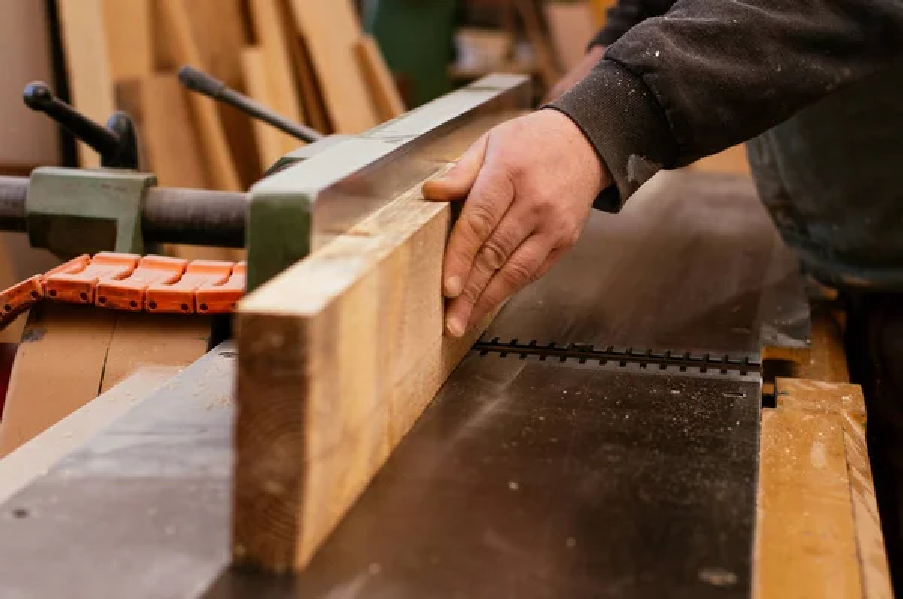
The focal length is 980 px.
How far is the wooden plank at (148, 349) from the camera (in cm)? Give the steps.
Edges: (108, 349), (208, 349)
Real span ≈ 13.4 cm
Span in the image = 208 - 108 = 100 px
Depth = focal length * real span / span in the image = 980 * 13.4 / 100 = 131.3 cm
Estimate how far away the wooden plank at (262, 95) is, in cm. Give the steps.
Edges: (249, 46), (274, 163)
Real span ≈ 36.3 cm
Span in the image = sqrt((274 - 249)^2 + (163 - 46)^2) = 120 px
Depth = focal length * real span / span in the image = 980 * 36.3 / 120 = 296.4 cm
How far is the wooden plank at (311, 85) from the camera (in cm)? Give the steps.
Edges: (287, 24), (321, 133)
Real span ≈ 37.8 cm
Span in the image = sqrt((321 - 287)^2 + (133 - 24)^2) = 114 px
Depth = focal length * real span / span in the image = 980 * 37.8 / 114 = 324.9 cm
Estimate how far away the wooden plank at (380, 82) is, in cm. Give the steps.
Edges: (362, 34), (396, 117)
Real span ≈ 29.7 cm
Span in the image = sqrt((396 - 362)^2 + (117 - 34)^2) = 90 px
Depth = focal length * real span / span in the image = 980 * 29.7 / 90 = 323.4 cm
